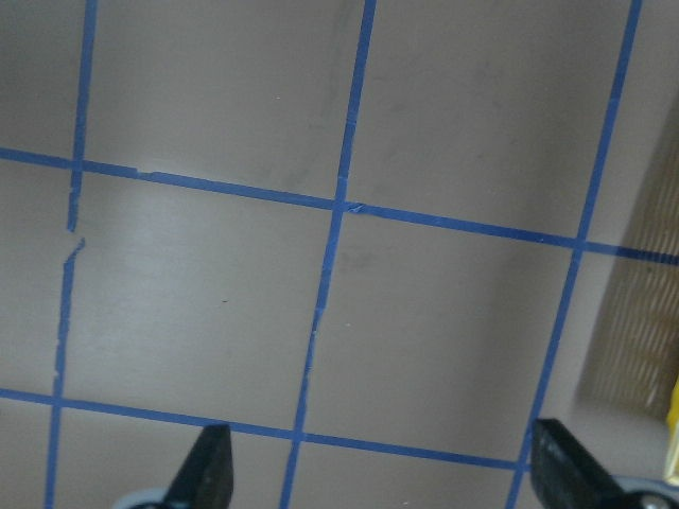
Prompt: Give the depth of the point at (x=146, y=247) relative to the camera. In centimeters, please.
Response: 47.5

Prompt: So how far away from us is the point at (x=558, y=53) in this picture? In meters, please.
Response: 0.460

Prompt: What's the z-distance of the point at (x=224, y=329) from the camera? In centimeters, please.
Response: 49.2

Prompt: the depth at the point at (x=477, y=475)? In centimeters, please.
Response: 53.0

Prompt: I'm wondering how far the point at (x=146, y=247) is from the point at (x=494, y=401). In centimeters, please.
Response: 38.5

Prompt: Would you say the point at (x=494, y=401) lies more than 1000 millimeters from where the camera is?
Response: no

